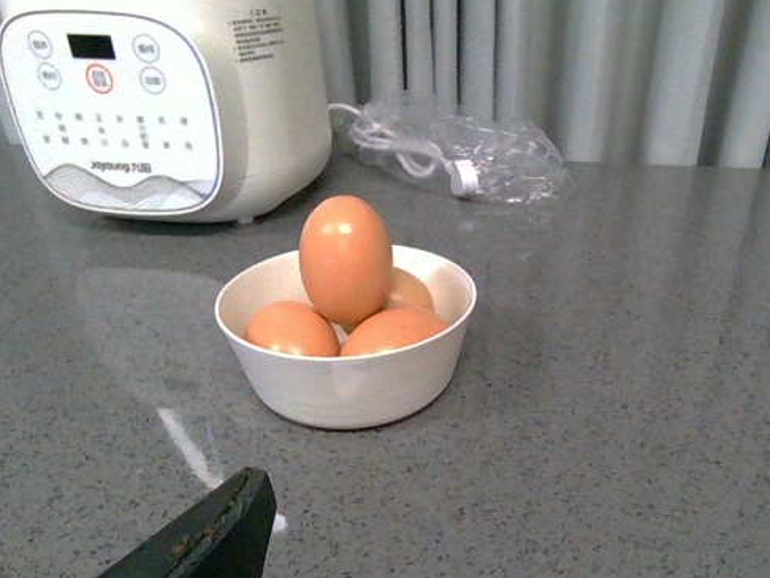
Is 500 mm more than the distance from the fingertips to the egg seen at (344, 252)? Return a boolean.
true
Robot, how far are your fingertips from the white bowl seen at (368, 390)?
roughly 0.168 m
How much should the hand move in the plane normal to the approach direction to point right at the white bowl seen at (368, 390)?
left 0.049 m, down 0.077 m
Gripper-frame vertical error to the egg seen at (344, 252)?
down 0.033 m
